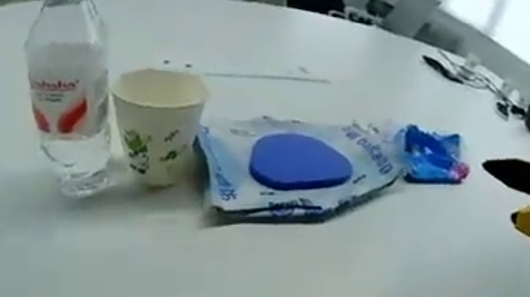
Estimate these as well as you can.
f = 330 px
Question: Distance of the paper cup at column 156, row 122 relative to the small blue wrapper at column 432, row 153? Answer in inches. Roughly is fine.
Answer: Around 14 in.

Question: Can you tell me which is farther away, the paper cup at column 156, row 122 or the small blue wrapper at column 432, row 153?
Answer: I'd go with the small blue wrapper.

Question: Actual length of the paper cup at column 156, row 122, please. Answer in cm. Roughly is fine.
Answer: Roughly 10 cm.

